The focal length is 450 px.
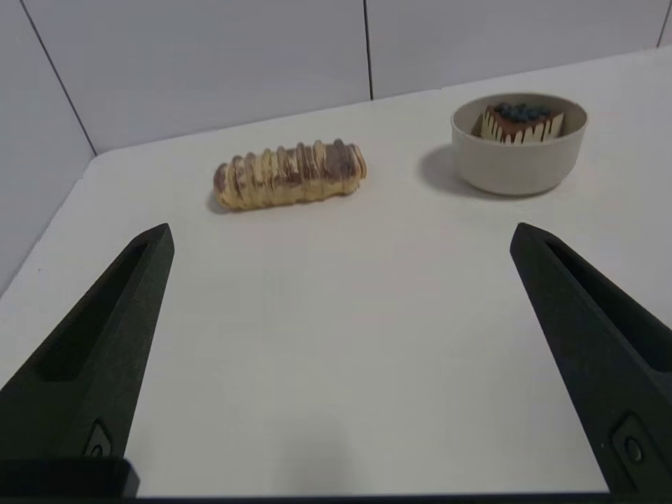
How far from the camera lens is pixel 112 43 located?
1.814 feet

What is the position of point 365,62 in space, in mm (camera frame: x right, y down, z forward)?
(40, -258, 618)

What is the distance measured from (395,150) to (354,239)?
16.9 cm

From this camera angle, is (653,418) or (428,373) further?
(428,373)

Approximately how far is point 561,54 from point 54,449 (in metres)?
0.752

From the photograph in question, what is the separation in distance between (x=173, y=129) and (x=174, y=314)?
0.384 metres

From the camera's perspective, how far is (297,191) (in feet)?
1.448

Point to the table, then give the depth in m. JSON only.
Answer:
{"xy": [335, 365], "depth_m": 0.296}

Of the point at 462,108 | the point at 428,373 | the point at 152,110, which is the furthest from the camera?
the point at 152,110

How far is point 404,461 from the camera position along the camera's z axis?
24.2 centimetres

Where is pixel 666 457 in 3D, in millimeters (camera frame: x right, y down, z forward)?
(50, 31, 73)

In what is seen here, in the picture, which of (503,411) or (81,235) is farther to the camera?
(81,235)

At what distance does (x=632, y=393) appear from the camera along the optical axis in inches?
3.15

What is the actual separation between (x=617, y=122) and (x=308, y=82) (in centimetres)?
37.4

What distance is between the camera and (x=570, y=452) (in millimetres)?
237

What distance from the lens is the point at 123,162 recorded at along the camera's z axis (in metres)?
0.605

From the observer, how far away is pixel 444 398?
0.268m

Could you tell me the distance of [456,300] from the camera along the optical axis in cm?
32.9
